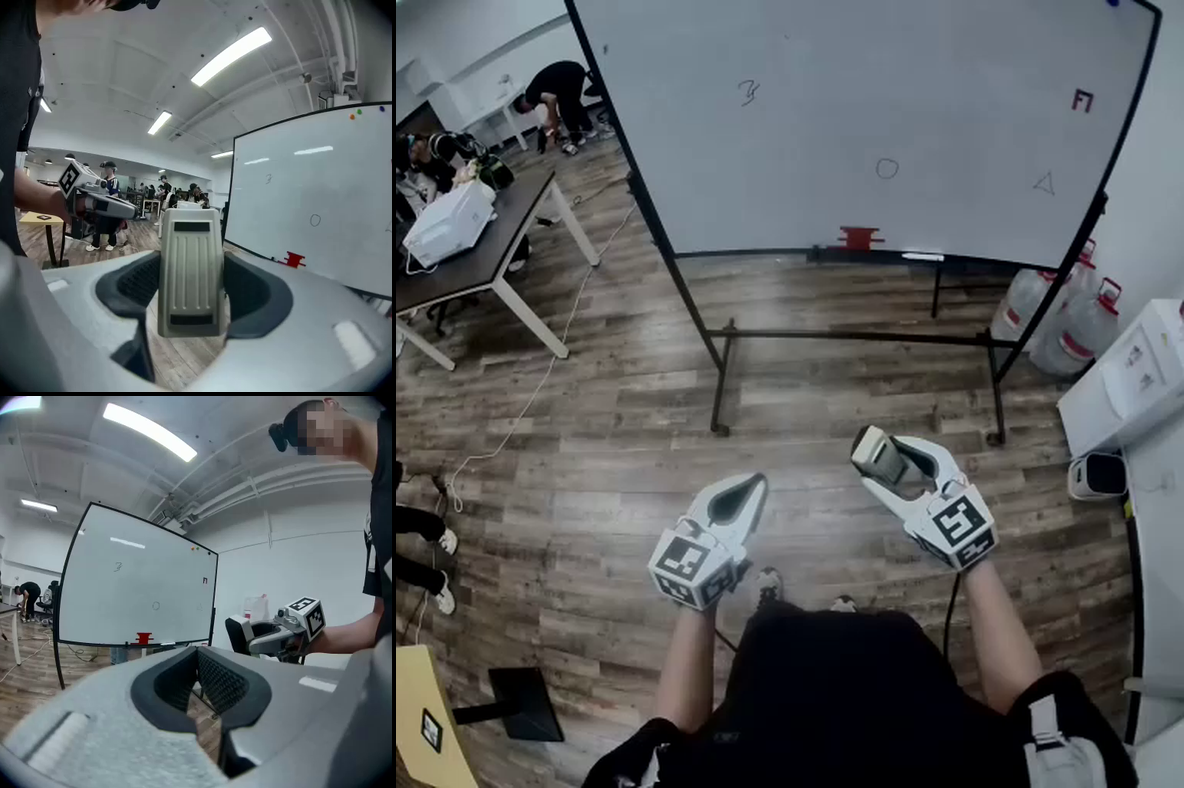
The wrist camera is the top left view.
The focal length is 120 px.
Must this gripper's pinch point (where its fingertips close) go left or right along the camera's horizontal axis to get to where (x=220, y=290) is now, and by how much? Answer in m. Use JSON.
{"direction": "right", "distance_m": 0.030}

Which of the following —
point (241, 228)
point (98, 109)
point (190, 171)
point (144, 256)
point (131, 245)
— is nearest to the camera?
point (144, 256)

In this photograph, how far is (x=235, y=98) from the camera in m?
2.25

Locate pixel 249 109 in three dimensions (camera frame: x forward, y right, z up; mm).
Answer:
(2514, 1429, 2286)

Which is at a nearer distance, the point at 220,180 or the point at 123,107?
the point at 123,107

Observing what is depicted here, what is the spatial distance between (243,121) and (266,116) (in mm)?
667

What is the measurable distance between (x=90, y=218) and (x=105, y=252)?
7.281ft

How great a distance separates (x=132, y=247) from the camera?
2.10 m

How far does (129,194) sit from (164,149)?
8.052 feet

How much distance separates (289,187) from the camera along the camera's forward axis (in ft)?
1.83

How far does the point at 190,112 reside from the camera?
3069 millimetres

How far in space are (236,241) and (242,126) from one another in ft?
12.46

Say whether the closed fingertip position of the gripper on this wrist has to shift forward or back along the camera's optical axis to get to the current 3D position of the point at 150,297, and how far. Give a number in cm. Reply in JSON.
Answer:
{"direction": "back", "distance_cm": 3.8}

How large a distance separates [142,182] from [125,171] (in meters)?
0.94

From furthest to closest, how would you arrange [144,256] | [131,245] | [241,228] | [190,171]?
[190,171] → [131,245] → [241,228] → [144,256]

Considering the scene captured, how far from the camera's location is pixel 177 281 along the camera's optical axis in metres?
0.08

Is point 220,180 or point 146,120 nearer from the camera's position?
point 146,120

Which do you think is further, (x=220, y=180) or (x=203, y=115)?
(x=220, y=180)

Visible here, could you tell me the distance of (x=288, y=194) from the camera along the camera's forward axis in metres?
0.56

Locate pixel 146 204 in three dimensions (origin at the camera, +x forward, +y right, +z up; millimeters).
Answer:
(5170, -2354, -418)

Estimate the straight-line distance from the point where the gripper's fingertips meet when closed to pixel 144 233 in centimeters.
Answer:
331.4

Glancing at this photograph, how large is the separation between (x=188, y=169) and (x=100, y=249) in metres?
4.46

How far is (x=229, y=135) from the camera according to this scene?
12.962 feet

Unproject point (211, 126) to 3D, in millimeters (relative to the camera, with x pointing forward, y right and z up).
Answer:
(3603, 547, 2371)

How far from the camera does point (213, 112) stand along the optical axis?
287.3cm

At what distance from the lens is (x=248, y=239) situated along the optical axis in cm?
74.4

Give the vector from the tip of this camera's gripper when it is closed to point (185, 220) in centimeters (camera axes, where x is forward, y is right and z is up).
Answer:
(-0.7, 0.1, 3.0)
